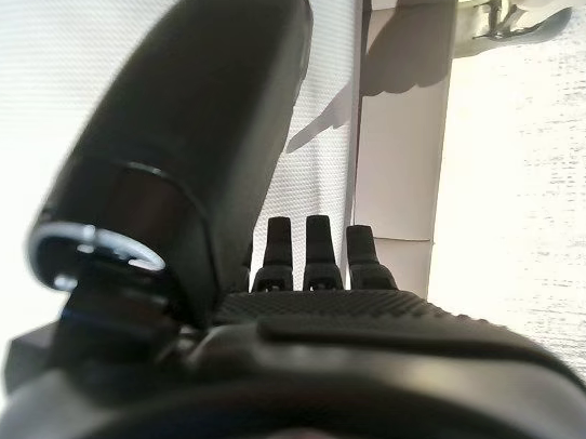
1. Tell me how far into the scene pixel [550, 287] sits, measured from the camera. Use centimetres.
Roughly 55.7 centimetres.
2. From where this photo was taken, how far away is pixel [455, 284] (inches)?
Roughly 24.4 inches.
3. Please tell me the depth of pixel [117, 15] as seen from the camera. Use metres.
Roughly 0.196 metres.
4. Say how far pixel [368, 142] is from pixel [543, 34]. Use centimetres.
Roughly 33.1 centimetres.
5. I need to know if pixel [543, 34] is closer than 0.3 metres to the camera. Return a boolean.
False
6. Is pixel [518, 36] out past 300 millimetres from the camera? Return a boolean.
True
